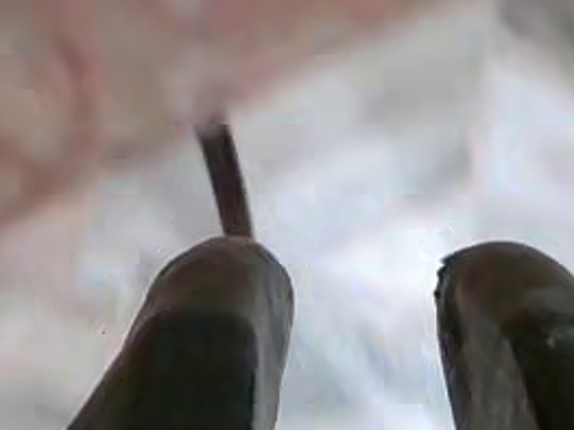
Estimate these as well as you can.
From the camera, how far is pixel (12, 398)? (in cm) 66.1 cm
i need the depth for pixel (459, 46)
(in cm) 74.0 cm
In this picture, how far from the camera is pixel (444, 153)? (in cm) 71.9 cm
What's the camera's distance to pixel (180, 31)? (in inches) 14.4 in
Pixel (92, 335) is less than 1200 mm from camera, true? Yes
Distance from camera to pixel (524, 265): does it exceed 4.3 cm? Yes
